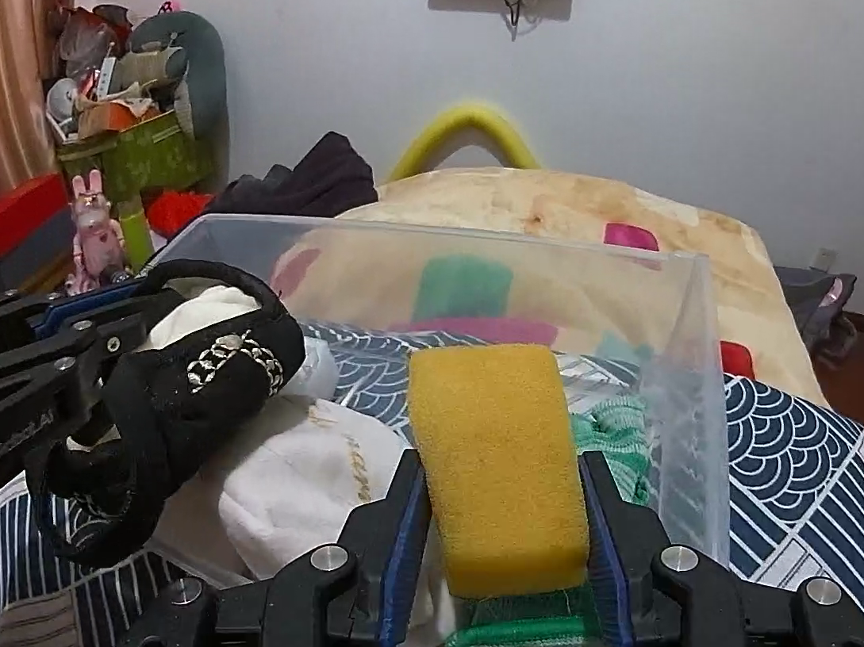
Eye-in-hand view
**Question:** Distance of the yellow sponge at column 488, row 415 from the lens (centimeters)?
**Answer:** Looks like 11.7 cm.

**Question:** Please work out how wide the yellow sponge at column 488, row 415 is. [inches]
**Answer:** 1.3 in

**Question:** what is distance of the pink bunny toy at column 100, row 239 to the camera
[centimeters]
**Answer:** Maybe 77.5 cm.

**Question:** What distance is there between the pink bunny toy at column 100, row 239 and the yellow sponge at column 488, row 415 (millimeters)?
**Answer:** Close to 1104 mm.

